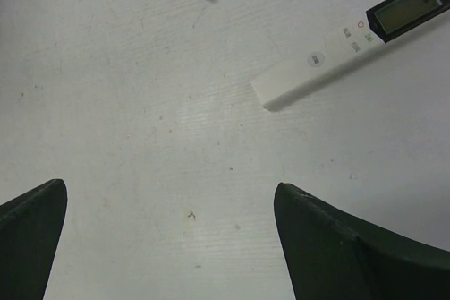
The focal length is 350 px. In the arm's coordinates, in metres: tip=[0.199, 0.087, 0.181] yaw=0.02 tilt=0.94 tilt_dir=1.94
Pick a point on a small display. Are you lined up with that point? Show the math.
Small display: at (419, 3)
Going straight down, the gripper lands at: (258, 162)
Gap right in the image ~ 0.117 m
Gap up in the image ~ 0.118 m
Image right, in the arm's axes = (cos(yaw), sin(yaw)) = (cos(0.02), sin(0.02)) = (1.000, 0.020)
Image up, in the arm's axes = (-sin(yaw), cos(yaw)) = (-0.020, 1.000)
Move = gap right * image right + gap up * image up = 0.117 * (1.000, 0.020) + 0.118 * (-0.020, 1.000) = (0.115, 0.120) m
Target = tip + move = (0.199, 0.087) + (0.115, 0.120) = (0.314, 0.207) m
Distance to move = sqrt(0.115**2 + 0.120**2) = 0.166 m
Lined up (within 0.02 m)? 0.166 >= 0.02, so no
